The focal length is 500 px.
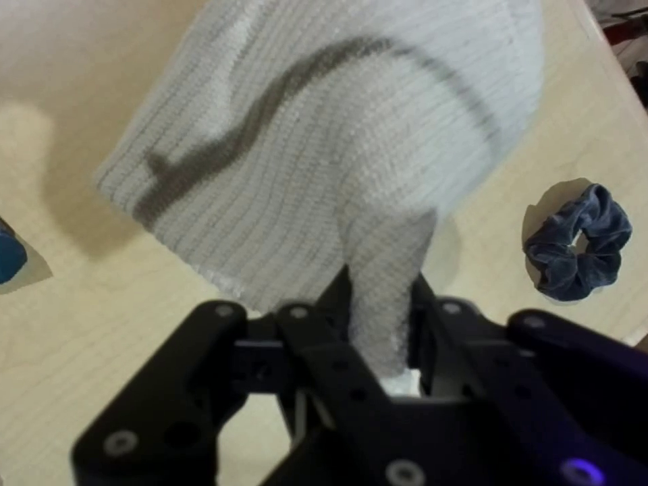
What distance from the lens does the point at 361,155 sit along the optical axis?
140mm

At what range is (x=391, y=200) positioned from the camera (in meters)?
0.140

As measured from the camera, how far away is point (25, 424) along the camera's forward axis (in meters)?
0.338

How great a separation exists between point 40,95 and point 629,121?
0.482m

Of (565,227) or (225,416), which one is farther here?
(565,227)

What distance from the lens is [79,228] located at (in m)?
0.337

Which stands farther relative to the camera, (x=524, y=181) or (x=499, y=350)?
(x=524, y=181)

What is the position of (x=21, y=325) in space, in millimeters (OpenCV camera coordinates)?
(-213, 58, 334)

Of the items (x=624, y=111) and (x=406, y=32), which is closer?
(x=406, y=32)

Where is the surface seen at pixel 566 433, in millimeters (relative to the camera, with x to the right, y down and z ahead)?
(37, 29, 79)

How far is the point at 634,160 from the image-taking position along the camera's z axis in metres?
0.470

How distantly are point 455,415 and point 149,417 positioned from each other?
0.185 feet

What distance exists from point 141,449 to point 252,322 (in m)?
0.045

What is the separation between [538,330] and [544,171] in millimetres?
358

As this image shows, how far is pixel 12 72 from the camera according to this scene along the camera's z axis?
0.312m

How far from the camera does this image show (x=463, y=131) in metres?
0.150

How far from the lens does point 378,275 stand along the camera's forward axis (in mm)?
141

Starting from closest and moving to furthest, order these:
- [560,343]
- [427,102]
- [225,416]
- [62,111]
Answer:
[225,416], [560,343], [427,102], [62,111]

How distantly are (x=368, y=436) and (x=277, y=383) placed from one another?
0.143 feet

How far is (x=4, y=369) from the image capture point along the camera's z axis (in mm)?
334

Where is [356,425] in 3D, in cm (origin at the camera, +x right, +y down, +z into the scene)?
(0.5, 3.0, 8.1)

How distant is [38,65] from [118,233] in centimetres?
12.2

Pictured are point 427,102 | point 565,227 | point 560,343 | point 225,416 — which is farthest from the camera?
point 565,227
